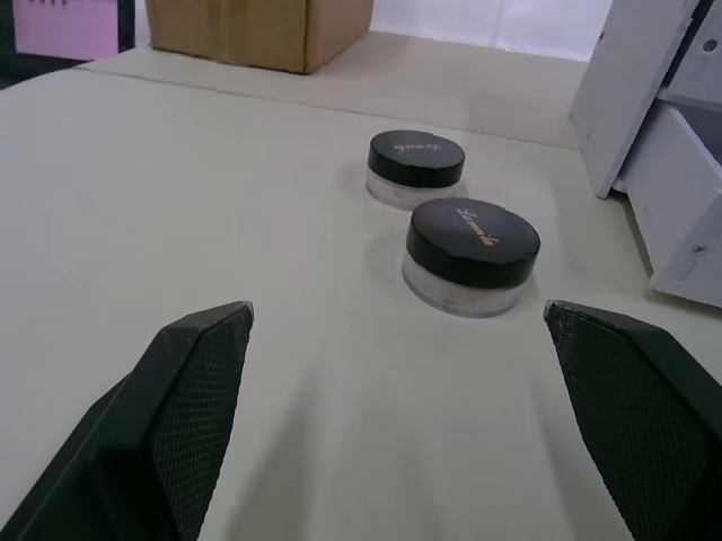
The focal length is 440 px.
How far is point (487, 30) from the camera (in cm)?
68.0
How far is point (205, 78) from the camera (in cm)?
39.0
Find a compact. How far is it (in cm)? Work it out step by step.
Pixel: (472, 253)
Endpoints: (406, 242), (531, 273)
Span in pixels = sqrt((531 - 406)**2 + (273 - 242)**2) = 129 px
Actual span ~ 5.0 cm
Distance from the camera = focal length * actual span / span in pixels = 440 * 5.0 / 129 = 17.1 cm
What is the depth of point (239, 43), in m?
0.41
